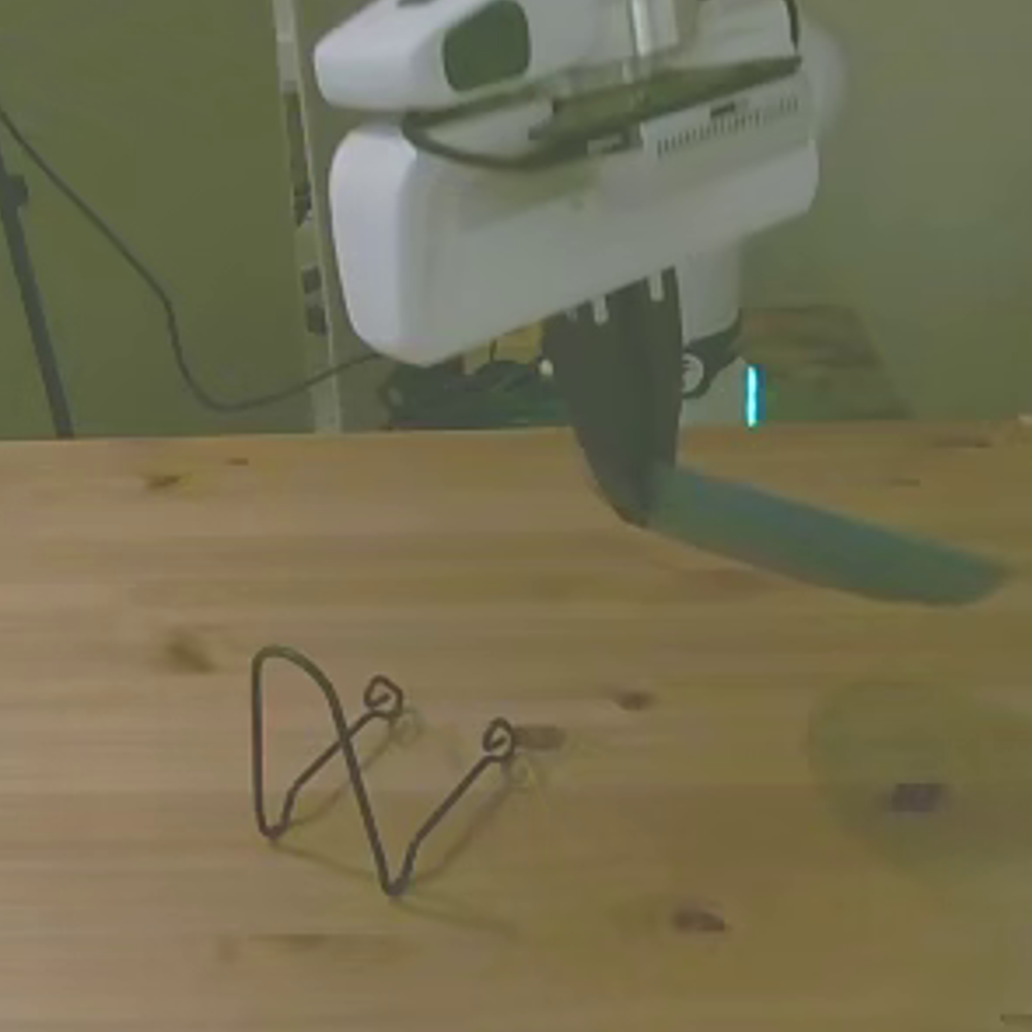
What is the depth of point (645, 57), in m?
0.452
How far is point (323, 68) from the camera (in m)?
0.440
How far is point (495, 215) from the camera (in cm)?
45.0
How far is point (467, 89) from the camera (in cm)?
41.5
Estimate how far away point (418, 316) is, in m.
0.441
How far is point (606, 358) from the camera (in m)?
0.502
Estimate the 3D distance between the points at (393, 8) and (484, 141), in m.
0.051
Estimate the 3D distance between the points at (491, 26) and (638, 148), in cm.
8.7
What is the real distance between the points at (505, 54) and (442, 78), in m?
0.023
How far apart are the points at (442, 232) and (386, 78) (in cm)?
5.1
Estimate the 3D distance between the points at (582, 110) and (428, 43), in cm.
6.7
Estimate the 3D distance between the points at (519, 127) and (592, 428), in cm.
12.6
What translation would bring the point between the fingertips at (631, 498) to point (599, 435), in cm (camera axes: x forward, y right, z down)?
-2.1, -1.4, -2.3
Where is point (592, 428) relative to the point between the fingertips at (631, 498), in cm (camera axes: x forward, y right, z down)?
-2.0, -1.7, -2.6
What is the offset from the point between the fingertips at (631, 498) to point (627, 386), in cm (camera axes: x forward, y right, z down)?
-3.1, -0.5, -4.1
